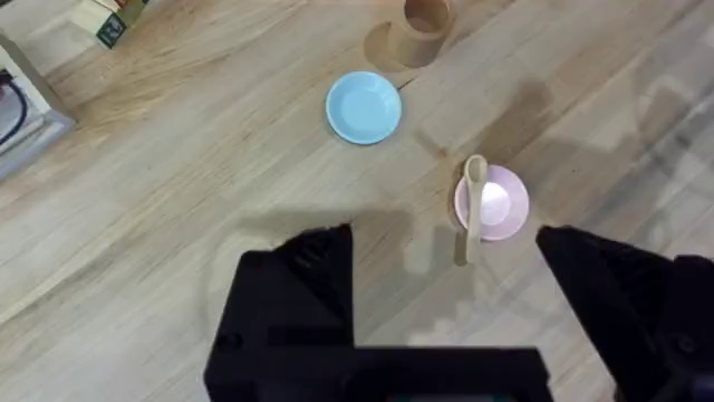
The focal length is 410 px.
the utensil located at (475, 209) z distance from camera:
42 centimetres
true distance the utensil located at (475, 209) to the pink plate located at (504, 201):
4 centimetres
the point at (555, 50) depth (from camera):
46 centimetres
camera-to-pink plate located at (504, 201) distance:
43 centimetres
